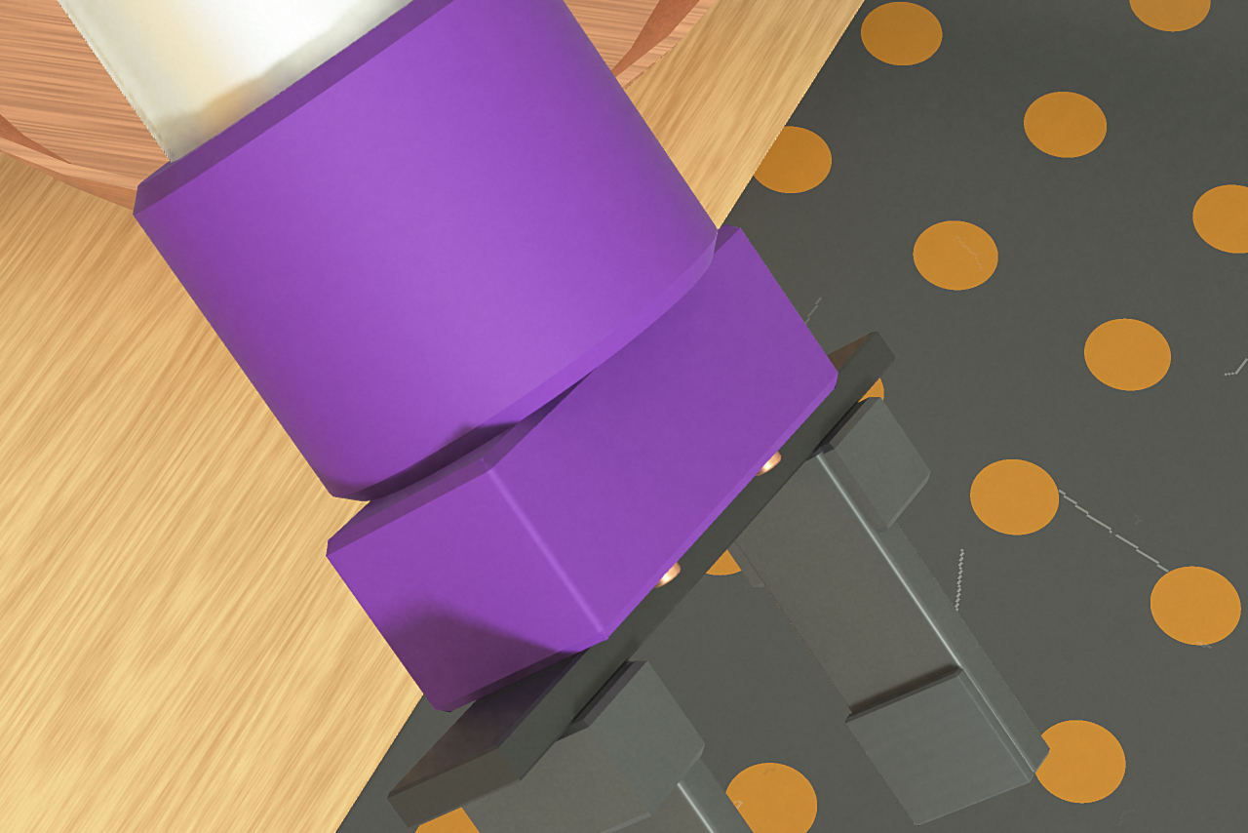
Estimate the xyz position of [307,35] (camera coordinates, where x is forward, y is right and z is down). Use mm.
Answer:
(486, -43, -52)

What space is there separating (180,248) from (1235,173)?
382mm

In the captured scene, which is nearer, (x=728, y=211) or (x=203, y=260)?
(x=203, y=260)

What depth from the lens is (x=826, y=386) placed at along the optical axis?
0.539m

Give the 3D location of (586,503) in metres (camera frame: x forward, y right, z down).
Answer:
(0.490, -0.005, 0.012)

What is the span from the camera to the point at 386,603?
49.9cm

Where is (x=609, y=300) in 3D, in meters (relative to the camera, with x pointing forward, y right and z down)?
(0.488, -0.002, -0.016)

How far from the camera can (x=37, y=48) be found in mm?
836

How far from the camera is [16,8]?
843mm

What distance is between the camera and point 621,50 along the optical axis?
83.4cm

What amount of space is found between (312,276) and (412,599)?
0.048m

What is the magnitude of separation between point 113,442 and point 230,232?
0.989 ft

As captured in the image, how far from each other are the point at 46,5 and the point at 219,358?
0.109 meters

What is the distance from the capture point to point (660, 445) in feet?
1.660

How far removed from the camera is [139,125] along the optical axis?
82.4 cm

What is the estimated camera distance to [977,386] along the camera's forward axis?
78.8cm

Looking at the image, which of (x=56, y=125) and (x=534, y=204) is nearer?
(x=534, y=204)

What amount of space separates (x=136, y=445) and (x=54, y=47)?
4.40 inches

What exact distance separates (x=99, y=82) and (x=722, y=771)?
0.229 metres

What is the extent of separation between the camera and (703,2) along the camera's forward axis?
78.9 cm
